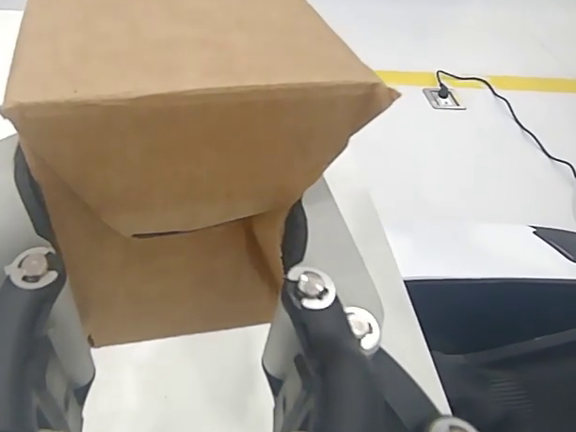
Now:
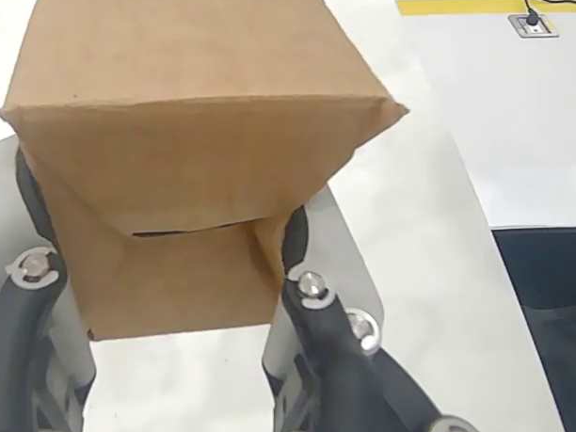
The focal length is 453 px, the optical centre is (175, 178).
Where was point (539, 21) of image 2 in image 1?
[449, 94]
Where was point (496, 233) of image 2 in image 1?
[407, 283]
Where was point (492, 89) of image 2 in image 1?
[410, 153]
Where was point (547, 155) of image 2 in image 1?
[457, 214]
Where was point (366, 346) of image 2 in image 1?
on the gripper
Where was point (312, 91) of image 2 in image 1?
moved
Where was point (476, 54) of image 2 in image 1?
[396, 121]
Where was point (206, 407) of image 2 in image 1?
out of view
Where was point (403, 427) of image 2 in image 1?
on the gripper
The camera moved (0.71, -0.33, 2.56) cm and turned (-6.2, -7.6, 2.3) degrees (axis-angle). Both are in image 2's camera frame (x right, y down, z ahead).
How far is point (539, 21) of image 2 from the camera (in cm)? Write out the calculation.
In image 1: (449, 94)
Lens distortion: too large to triangulate
Depth by eye ≈ 141.1 cm
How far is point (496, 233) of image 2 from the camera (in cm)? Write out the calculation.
In image 1: (407, 283)
Lens distortion: too large to triangulate
Depth by eye ≈ 59.6 cm
